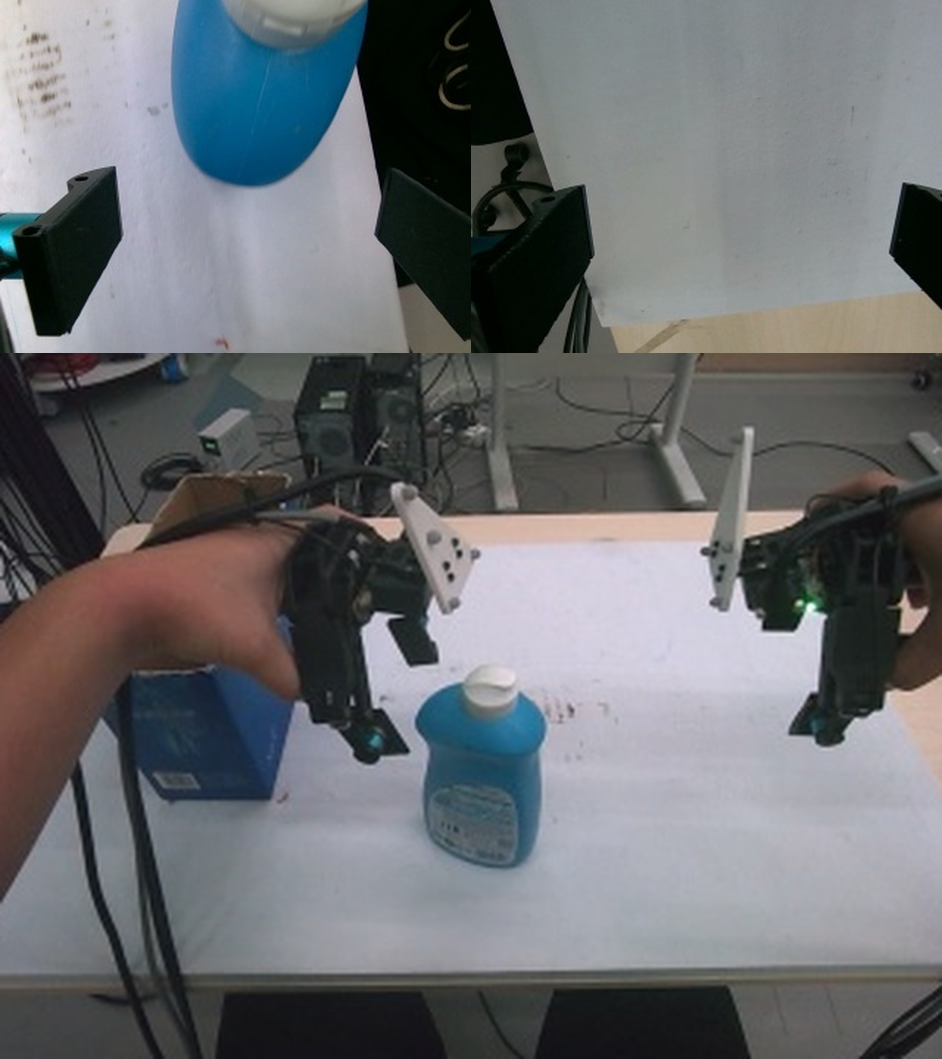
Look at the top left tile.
The surface at (159, 334) lies at roughly 24.3 cm from the camera.
The surface at (154, 272) lies at roughly 24.3 cm from the camera.
The surface at (465, 61) lies at roughly 33.0 cm from the camera.
